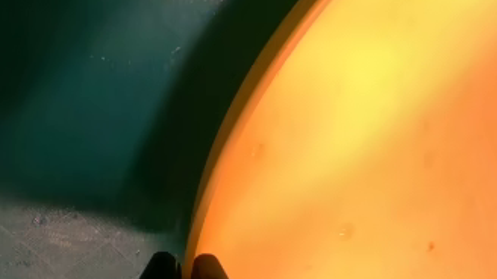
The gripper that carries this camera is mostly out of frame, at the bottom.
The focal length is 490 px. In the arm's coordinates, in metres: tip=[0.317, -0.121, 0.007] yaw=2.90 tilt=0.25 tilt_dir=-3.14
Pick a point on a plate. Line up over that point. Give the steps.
Plate: at (425, 102)
Going straight down, the gripper lands at: (165, 235)
Offset right in the image: about 0.057 m
Offset up in the image: about 0.028 m
Image right, in the arm's axes = (cos(yaw), sin(yaw)) = (cos(2.90), sin(2.90)) = (-0.971, 0.239)
Image up, in the arm's axes = (-sin(yaw), cos(yaw)) = (-0.239, -0.971)
Move = offset right * image right + offset up * image up = 0.057 * (-0.971, 0.239) + 0.028 * (-0.239, -0.971) = (-0.062, -0.014) m
New position = tip + move = (0.317, -0.121) + (-0.062, -0.014) = (0.255, -0.135) m
Distance to move = sqrt((-0.062)^2 + (-0.014)^2) = 0.064 m
Lined up before the move (within 0.02 m)? 0.064 >= 0.02, so no
